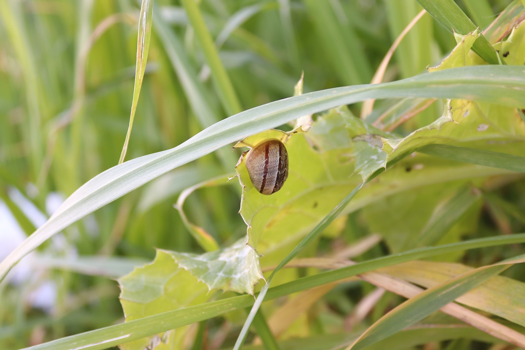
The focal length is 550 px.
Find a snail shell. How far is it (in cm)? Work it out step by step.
Location: (268, 166)
Edges: (266, 194), (270, 140)
Apparent span = √((270 − 266)² + (194 − 140)²) = 54 px
Real span ≈ 1.4 cm
Depth = focal length × real span / apparent span = 550 × 1.4 / 54 = 14.3 cm
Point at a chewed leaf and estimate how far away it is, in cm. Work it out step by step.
Location: (309, 177)
Edges: (248, 237), (365, 124)
Apparent span = √((365 − 248)² + (237 − 124)²) = 163 px
Real span ≈ 4.7 cm
Depth = focal length × real span / apparent span = 550 × 4.7 / 163 = 15.9 cm
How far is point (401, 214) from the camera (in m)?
0.194
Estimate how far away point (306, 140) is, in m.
0.154
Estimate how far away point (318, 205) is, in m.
0.169
